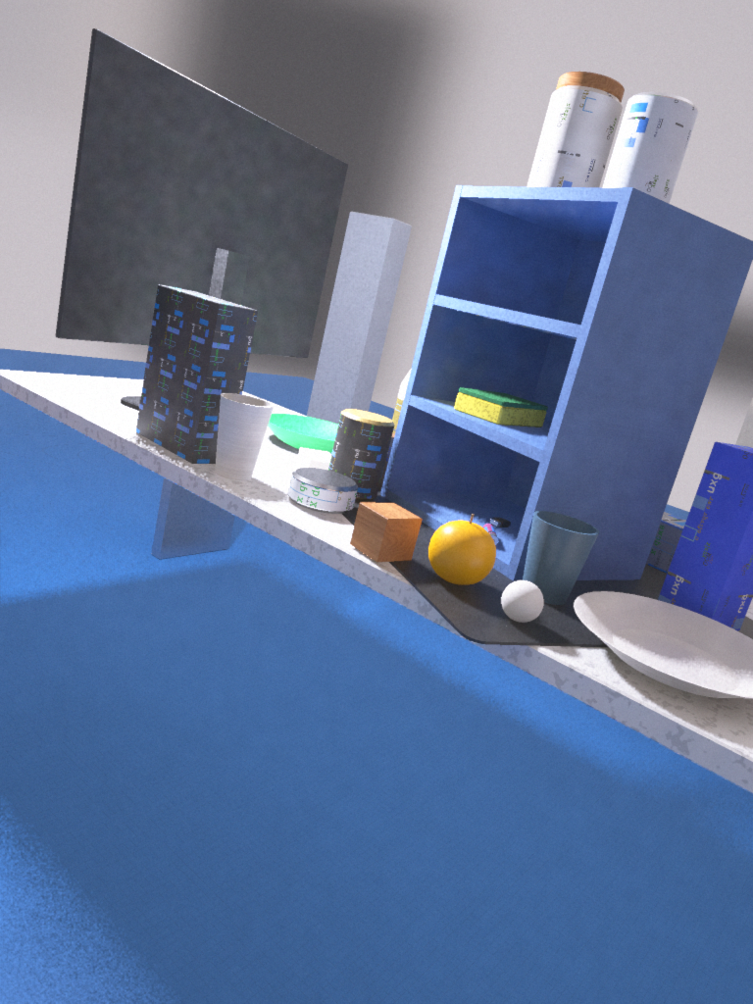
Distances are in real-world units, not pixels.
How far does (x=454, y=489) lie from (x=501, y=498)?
9.3cm

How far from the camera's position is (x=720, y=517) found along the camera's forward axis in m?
0.803

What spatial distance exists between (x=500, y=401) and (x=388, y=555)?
25.9 centimetres

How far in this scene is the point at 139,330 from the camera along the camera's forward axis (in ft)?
3.702

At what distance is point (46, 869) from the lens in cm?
107.9

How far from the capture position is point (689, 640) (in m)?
0.765

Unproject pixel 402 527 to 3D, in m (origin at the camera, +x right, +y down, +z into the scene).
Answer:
(0.027, 0.027, 0.792)

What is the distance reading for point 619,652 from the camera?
65.7cm

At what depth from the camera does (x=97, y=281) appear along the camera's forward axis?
3.391 ft

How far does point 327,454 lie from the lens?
113.5 cm

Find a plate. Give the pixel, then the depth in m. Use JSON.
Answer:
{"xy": [671, 643], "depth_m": 0.750}

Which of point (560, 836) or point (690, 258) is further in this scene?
point (560, 836)

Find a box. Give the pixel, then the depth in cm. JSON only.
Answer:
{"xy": [192, 370], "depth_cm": 98.6}

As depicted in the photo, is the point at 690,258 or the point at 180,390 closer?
the point at 690,258

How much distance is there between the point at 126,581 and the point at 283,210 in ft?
3.752

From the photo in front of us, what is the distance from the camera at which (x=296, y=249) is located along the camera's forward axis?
1.395 meters

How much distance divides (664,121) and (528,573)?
490mm

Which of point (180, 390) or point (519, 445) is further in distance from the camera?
point (180, 390)

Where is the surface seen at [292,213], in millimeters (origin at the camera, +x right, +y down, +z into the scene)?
(-151, -521, 1350)
